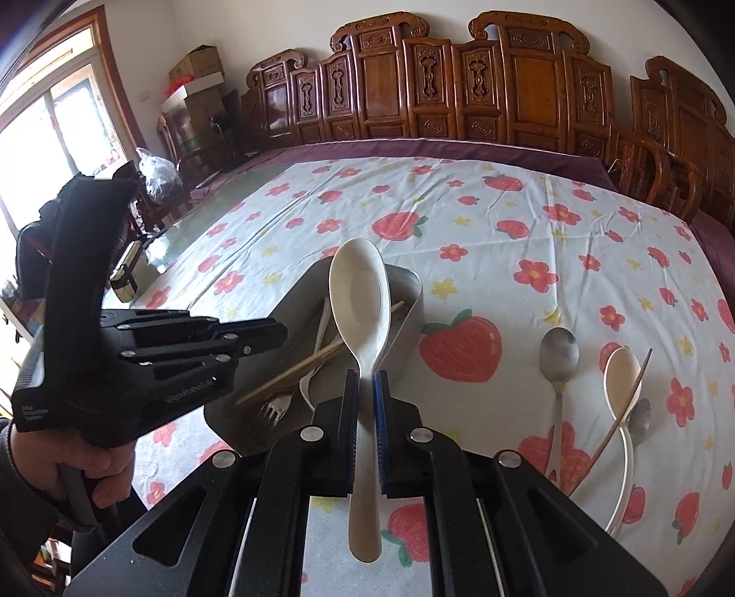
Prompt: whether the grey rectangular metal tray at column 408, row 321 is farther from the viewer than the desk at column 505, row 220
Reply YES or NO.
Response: NO

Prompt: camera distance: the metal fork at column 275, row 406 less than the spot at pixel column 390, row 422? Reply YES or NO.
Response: NO

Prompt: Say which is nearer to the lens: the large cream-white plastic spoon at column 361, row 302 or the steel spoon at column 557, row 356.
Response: The large cream-white plastic spoon is closer to the camera.

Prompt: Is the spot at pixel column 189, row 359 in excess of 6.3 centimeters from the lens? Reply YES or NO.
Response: YES

